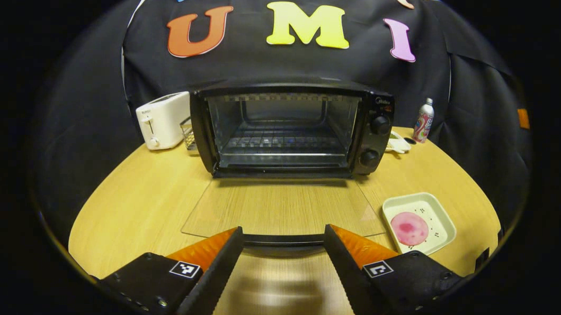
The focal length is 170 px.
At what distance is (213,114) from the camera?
26.1cm

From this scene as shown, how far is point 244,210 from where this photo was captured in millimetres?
252

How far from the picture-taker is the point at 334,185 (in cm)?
29.5

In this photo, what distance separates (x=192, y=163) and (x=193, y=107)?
187mm

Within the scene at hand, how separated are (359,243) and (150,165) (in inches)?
18.97

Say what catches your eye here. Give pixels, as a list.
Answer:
- table (128, 203)

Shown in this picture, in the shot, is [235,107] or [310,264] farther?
[235,107]

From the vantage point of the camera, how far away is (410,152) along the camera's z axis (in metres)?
0.39

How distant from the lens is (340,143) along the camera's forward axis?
320mm

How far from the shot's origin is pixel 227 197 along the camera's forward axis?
275mm

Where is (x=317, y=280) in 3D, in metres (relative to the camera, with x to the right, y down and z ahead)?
(0.042, 0.168, 0.147)

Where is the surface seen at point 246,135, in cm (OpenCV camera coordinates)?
(-7.7, -5.7, 37.8)

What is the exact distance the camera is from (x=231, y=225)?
0.739 feet

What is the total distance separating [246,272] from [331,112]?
0.38 metres

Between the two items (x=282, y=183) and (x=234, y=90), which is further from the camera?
(x=282, y=183)

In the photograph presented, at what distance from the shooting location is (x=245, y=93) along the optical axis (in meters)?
0.22

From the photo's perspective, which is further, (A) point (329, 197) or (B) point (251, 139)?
(B) point (251, 139)

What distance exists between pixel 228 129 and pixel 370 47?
2.213ft
